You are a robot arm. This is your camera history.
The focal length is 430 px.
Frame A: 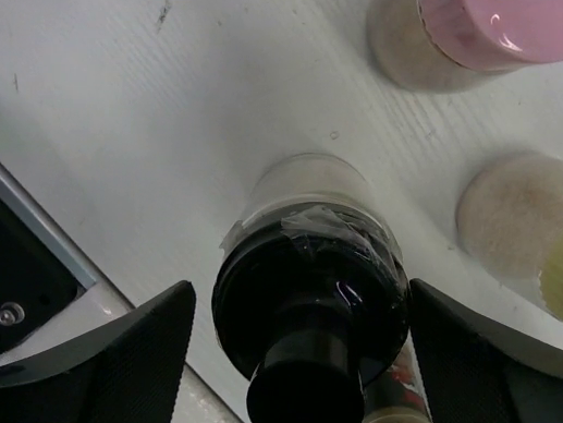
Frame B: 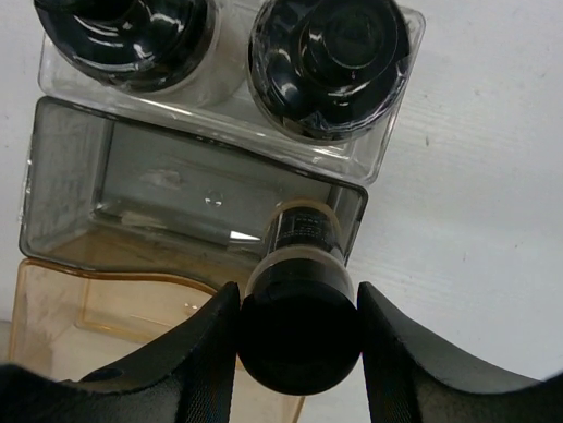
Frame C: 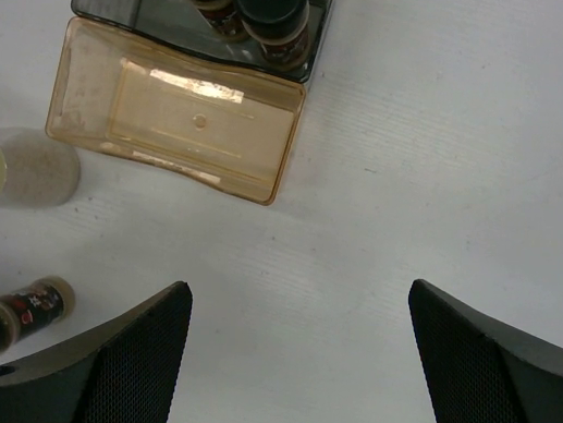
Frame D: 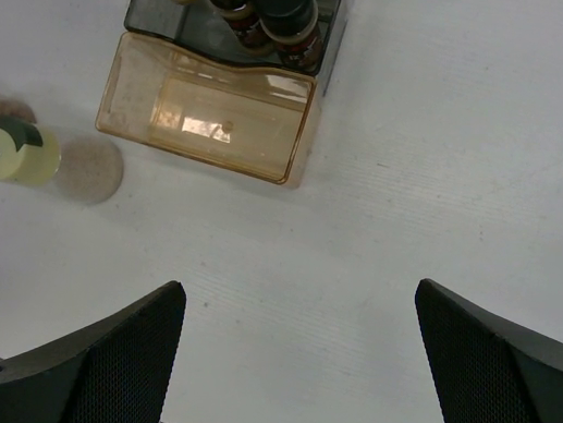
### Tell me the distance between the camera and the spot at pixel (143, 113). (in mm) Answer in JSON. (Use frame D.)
{"result_mm": 387}

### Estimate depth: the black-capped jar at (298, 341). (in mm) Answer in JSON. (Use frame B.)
{"result_mm": 130}

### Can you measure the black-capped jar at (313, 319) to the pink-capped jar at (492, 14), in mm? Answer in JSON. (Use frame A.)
{"result_mm": 83}

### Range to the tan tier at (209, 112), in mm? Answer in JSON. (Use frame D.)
{"result_mm": 388}

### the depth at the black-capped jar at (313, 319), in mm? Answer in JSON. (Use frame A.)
{"result_mm": 98}

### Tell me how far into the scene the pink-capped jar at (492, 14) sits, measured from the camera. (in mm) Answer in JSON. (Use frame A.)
{"result_mm": 98}

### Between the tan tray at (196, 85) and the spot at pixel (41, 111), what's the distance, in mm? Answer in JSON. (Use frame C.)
{"result_mm": 131}

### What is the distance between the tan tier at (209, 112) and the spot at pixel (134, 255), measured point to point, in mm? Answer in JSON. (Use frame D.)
{"result_mm": 146}

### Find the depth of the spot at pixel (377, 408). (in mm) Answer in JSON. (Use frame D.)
{"result_mm": 340}

